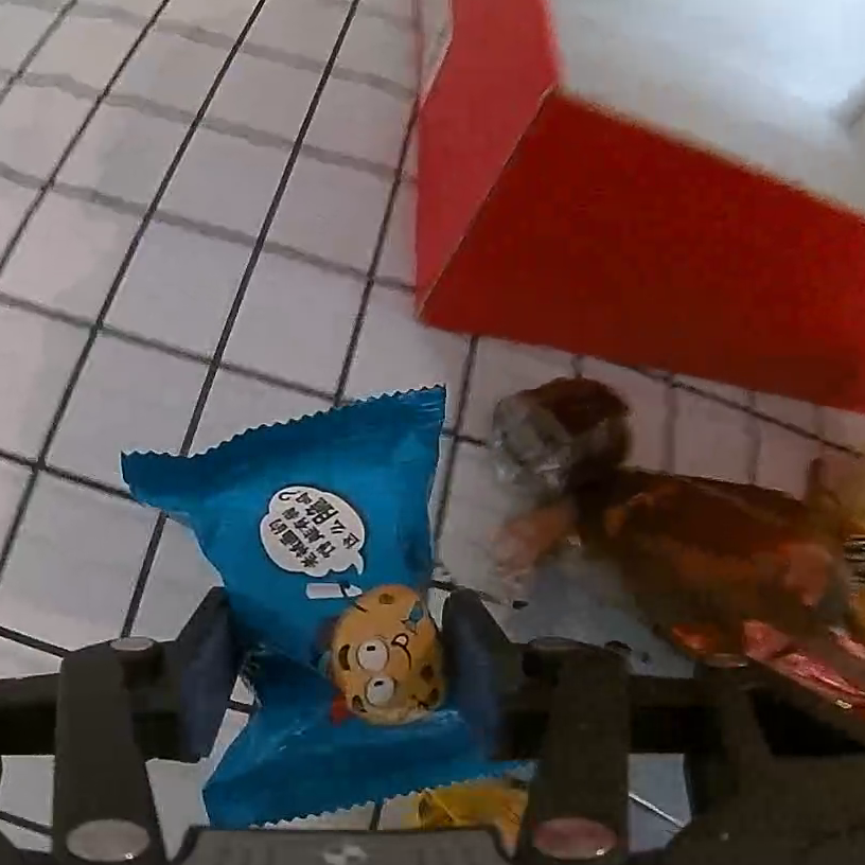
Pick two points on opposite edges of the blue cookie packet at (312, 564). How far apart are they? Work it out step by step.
Physical size ≈ 7.1 cm
Edges: (281, 424), (366, 800)
Size in the image = √((366 − 281)² + (800 − 424)²) = 385 px
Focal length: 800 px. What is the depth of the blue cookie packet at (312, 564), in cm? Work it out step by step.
Distance = focal length × physical size ÷ size in the image = 800 × 7.1 ÷ 385 = 14.8 cm
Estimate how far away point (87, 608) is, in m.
0.198
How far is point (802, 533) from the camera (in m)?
0.176
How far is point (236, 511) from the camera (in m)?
0.137
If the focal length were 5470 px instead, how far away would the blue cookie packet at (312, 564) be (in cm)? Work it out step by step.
Distance = focal length × physical size ÷ size in the image = 5470 × 7.1 ÷ 385 = 100.9 cm
